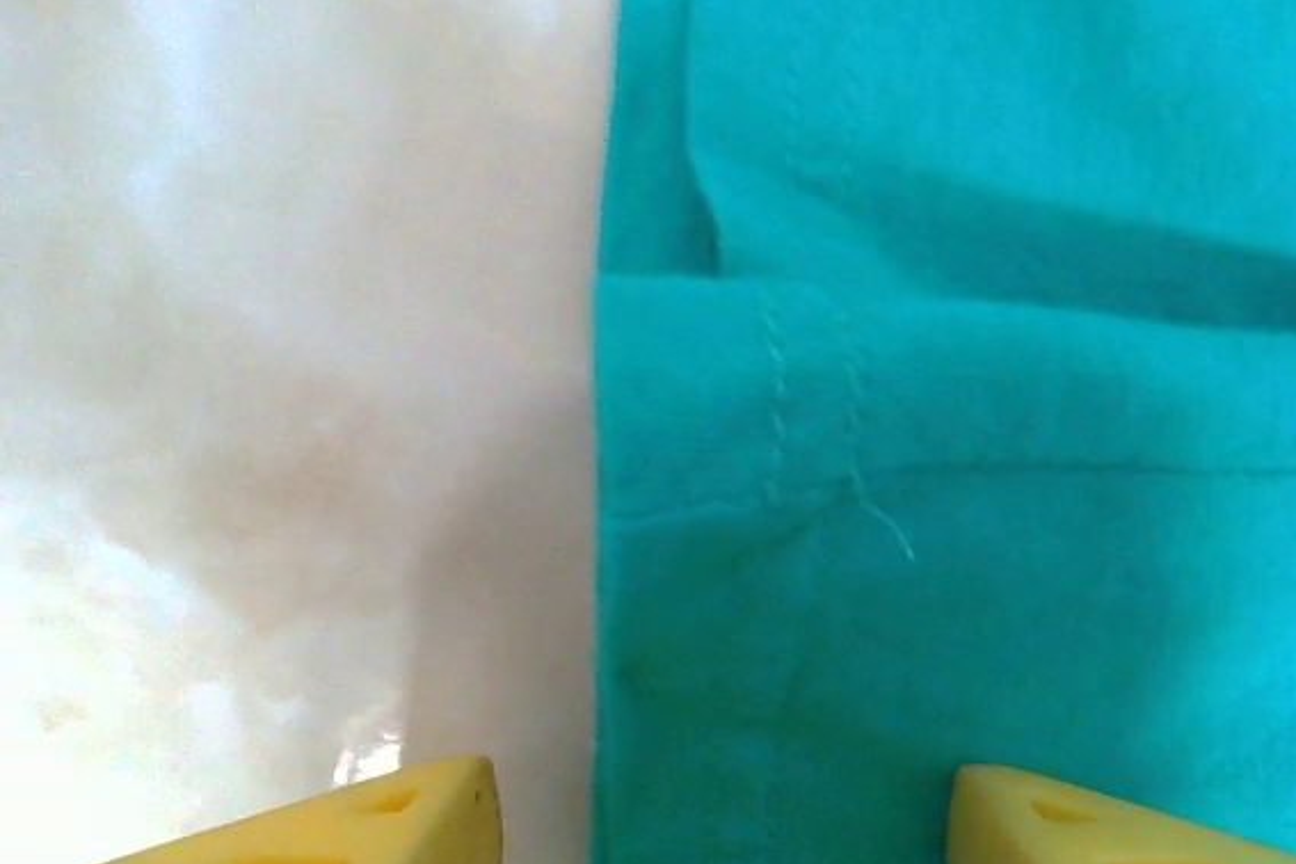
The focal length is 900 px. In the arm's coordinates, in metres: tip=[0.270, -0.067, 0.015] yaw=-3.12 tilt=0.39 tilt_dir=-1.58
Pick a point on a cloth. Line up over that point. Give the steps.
Cloth: at (1034, 248)
Spot straight below the gripper: (723, 800)
Gap right in the image ≈ 0.033 m
Gap up in the image ≈ 0.058 m
Image right, in the arm's axes = (cos(yaw), sin(yaw)) = (cos(-3.12), sin(-3.12)) = (-1.000, -0.022)
Image up, in the arm's axes = (-sin(yaw), cos(yaw)) = (0.022, -1.000)
Move = gap right * image right + gap up * image up = 0.033 * (-1.000, -0.022) + 0.058 * (0.022, -1.000) = (-0.032, -0.059) m
New position = tip + move = (0.270, -0.067) + (-0.032, -0.059) = (0.238, -0.126) m
Distance to move = sqrt((-0.032)^2 + (-0.059)^2) = 0.067 m
Lined up to begin with (within 0.02 m)? 0.067 >= 0.02, so no
